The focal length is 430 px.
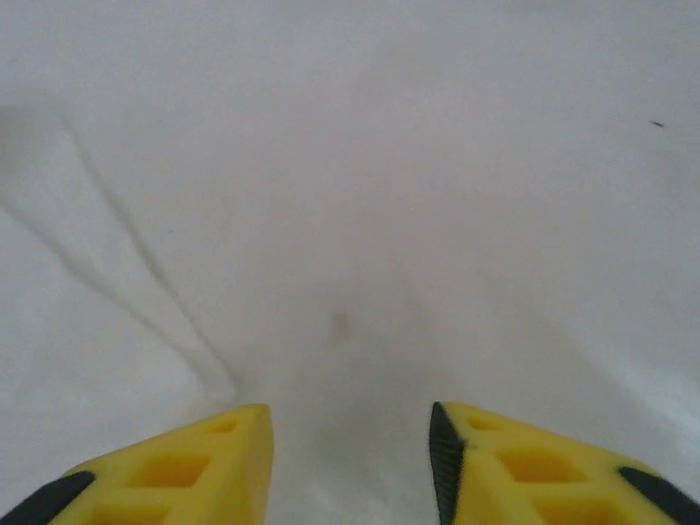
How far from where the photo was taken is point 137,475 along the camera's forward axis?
0.218 ft

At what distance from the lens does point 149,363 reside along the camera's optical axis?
0.13 m

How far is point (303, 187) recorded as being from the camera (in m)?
0.13

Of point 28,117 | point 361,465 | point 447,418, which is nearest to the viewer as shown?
point 447,418

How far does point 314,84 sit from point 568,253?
0.09 meters

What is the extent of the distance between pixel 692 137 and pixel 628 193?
2.4cm

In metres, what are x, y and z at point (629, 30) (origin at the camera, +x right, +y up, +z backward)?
(0.083, 0.069, -0.125)

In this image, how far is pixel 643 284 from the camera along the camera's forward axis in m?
0.12

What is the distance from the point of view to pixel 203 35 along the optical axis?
139 mm

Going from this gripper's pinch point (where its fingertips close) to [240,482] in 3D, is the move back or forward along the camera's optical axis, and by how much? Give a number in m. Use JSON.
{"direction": "back", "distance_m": 0.023}

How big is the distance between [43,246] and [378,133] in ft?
0.37

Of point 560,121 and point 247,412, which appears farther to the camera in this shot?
point 560,121

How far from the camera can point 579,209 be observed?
121 mm

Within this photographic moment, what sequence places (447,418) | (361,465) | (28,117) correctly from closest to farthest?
(447,418), (361,465), (28,117)

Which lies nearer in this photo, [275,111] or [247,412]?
[247,412]

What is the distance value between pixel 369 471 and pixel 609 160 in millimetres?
111

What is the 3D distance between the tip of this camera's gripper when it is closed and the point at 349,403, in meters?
0.03

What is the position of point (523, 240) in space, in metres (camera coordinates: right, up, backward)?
(0.051, 0.007, -0.122)

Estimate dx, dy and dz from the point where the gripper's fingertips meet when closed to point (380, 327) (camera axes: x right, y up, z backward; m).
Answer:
(0.009, 0.017, -0.030)

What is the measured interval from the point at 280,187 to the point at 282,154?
0.01m

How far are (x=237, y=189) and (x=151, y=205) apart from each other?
28 mm

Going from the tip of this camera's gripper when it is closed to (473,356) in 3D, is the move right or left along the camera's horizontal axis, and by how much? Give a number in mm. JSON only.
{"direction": "right", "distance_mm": 34}

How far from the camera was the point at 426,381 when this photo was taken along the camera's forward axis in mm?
120

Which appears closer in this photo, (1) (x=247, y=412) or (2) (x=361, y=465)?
(1) (x=247, y=412)

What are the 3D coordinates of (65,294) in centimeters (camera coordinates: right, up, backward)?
(-8.8, -1.0, -13.5)

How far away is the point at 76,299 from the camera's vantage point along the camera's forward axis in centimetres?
13.4

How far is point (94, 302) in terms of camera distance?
13.3cm
